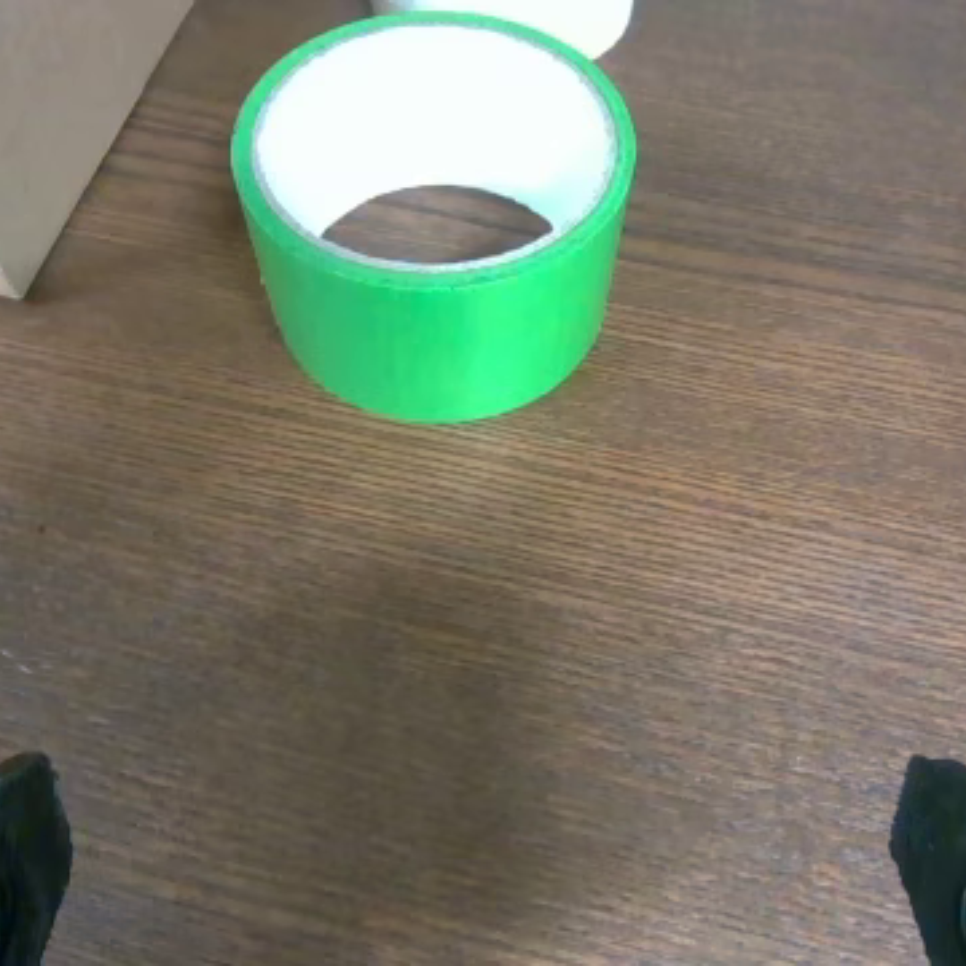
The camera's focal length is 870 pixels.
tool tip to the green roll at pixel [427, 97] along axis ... 0.173 m
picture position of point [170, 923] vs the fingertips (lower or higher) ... lower
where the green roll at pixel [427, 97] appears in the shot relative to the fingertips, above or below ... above
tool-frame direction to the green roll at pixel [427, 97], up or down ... up
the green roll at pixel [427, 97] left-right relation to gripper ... left
